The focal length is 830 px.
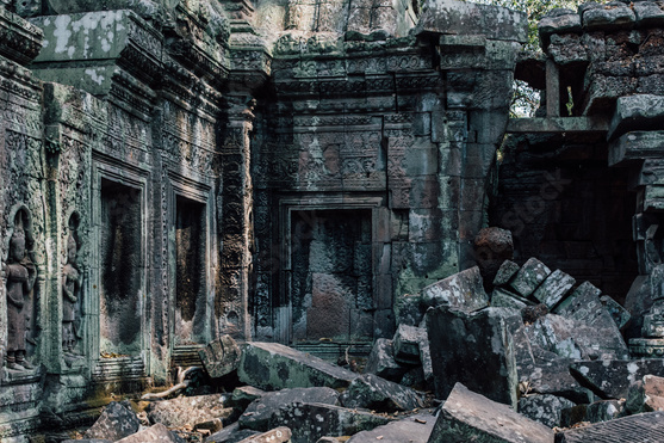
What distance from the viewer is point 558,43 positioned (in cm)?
948

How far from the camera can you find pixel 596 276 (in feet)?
38.1

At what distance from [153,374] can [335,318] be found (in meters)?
2.81

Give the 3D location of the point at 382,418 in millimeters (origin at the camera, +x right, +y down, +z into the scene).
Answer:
(320, 1254, 5178)

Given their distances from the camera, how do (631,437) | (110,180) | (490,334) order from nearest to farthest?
1. (631,437)
2. (490,334)
3. (110,180)

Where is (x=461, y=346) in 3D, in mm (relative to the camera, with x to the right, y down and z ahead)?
(825, 795, 5164)

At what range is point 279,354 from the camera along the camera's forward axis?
6888mm

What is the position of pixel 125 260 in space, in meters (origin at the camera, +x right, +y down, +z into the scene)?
(-1.74, 0.34, 7.05)

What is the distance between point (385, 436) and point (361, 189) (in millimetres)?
5178

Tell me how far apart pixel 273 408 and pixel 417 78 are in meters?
4.59

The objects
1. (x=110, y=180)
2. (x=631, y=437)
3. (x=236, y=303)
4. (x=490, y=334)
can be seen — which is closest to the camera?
(x=631, y=437)

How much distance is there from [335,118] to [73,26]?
348 cm

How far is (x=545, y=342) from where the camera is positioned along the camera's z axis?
6948 millimetres

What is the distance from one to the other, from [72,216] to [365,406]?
2486mm

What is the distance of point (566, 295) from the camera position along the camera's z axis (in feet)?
25.4

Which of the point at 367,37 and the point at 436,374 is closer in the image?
the point at 436,374

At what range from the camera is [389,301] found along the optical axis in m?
9.11

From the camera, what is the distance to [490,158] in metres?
9.17

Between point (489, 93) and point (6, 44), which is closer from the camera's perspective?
point (6, 44)

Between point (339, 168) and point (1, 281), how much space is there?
4769 millimetres

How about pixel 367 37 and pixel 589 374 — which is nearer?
pixel 589 374

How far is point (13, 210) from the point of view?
5.42m

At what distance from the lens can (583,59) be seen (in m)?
9.35
